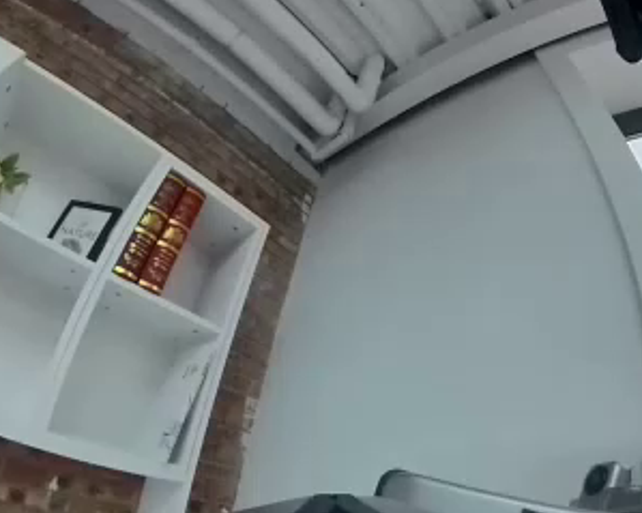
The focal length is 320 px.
Measured point to point, the spot at pixel <593, 303> and the red books near <153, 228> are 90.2 cm apart.
Depth comparison of the red books near <153, 228> and the spot at pixel <434, 183>: the farther is the spot at pixel <434, 183>.
The depth of the spot at pixel <477, 335> is 65.8 cm.
